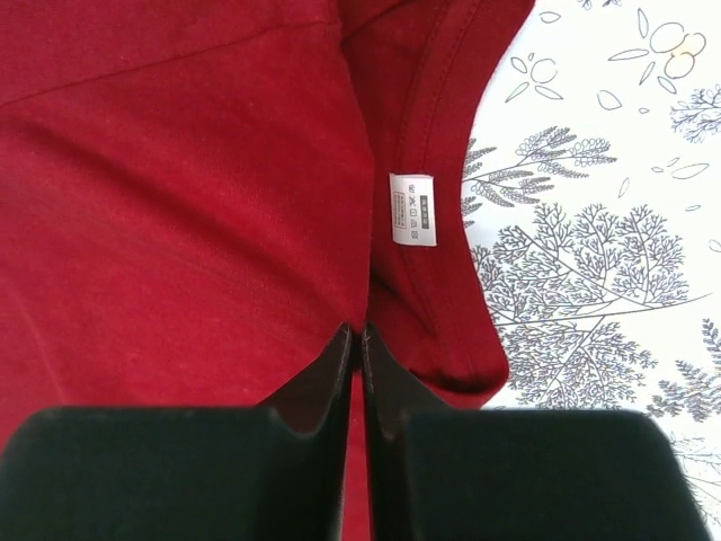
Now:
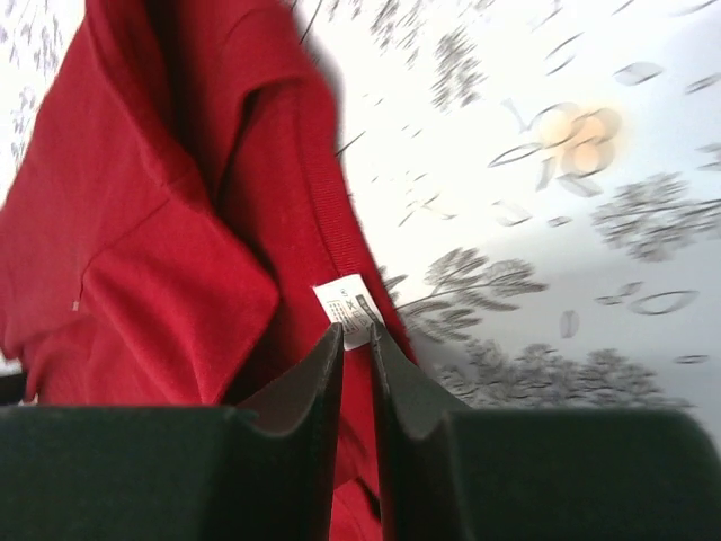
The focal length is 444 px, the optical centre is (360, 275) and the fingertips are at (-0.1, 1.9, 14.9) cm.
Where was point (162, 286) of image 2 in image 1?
[170, 140]
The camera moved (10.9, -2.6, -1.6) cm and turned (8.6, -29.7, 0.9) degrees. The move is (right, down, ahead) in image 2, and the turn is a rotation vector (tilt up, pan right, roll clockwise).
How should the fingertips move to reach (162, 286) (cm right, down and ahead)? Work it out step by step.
Same point in image 1: (170, 140)
Lens distortion: small
Without the rotation = (170, 140) rotated by (-8.6, 29.7, -0.9) degrees = (412, 220)
Disparity in x = 412 - 162 = 250 px
Pixels from centre = 412 - 360 = 52 px
Depth = (focal length × move right - pixels from centre × move ahead) / disparity = (444 × 10.9 - 52 × (-1.6)) / 250 = (4839.6 - (-83.2)) / 250 = 4922.8 / 250 = 19.7 cm
Right of the camera = (x - centre x) × depth / focal length = (162 - 360) × 19.7 / 444 = -8.8 cm
Down from the camera = (y - centre y) × depth / focal length = (286 - 275) × 19.7 / 444 = 0.5 cm
From the fingertips = (right, down, depth) - fingertips = (-8.8, 0.5, 19.7) - (-0.1, 1.9, 14.9) = (-8.7, -1.4, 4.8) cm
If I closed now, would that point be between the fingertips? no
